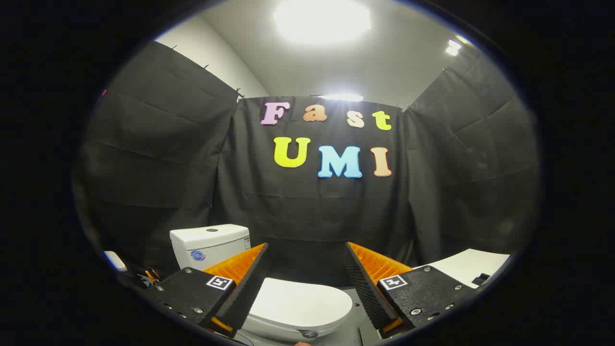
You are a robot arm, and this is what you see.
- Find the depth of the white tank at column 210, row 246.
- roughly 0.395 m
- How far is the spot at column 292, row 164 from the white tank at column 210, row 246?
- roughly 0.954 m
- Which has the lower depth value, the spot at column 332, row 62 or the spot at column 398, row 120?
- the spot at column 398, row 120
